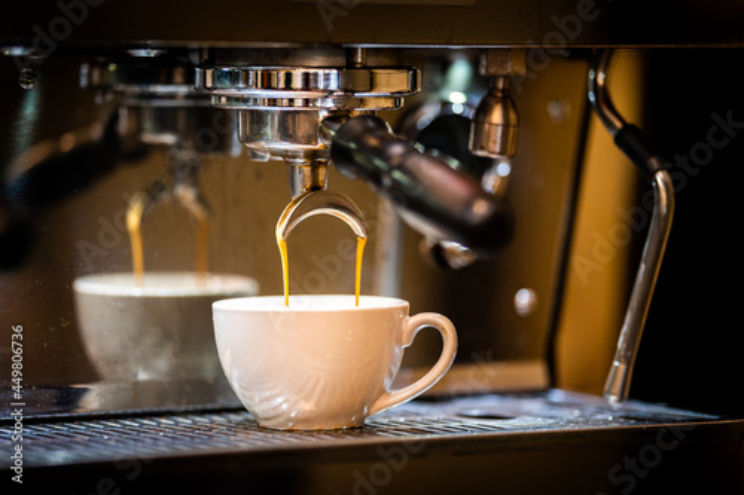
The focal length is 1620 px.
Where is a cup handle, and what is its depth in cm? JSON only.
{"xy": [433, 372], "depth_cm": 72.3}
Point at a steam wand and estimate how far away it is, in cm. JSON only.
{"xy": [653, 235], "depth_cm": 74.2}
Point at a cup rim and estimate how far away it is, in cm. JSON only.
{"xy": [305, 308], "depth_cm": 75.1}
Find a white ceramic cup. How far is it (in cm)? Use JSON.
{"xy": [320, 356], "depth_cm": 69.5}
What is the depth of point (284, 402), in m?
0.701
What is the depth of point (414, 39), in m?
0.674
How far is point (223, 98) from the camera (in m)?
0.699
